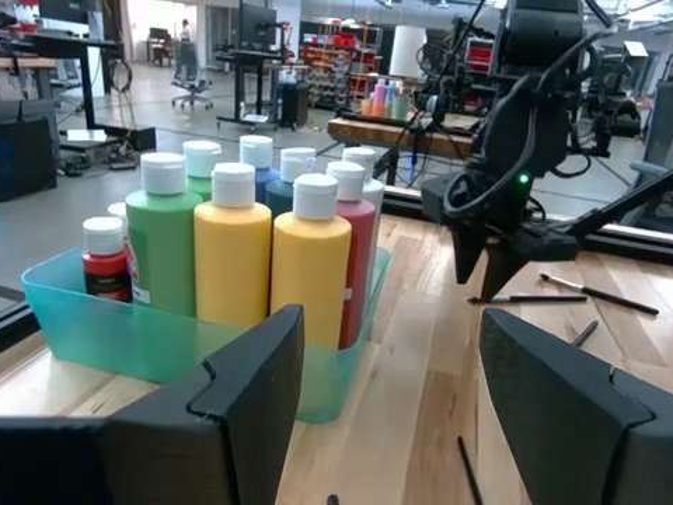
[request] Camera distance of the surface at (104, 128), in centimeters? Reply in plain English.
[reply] Seen from the camera, the surface at (104, 128) lies at a depth of 375.5 centimeters.
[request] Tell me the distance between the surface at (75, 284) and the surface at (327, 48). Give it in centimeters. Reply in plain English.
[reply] The surface at (75, 284) and the surface at (327, 48) sit about 408.1 centimeters from each other.
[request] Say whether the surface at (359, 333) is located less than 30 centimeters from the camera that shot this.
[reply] No.
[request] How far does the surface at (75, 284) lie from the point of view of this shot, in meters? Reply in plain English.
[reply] Along the camera's viewing axis, the surface at (75, 284) is 0.397 meters out.
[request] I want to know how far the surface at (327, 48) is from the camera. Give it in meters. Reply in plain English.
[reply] The camera sees the surface at (327, 48) at a depth of 4.038 meters.
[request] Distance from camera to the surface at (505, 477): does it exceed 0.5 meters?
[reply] No.
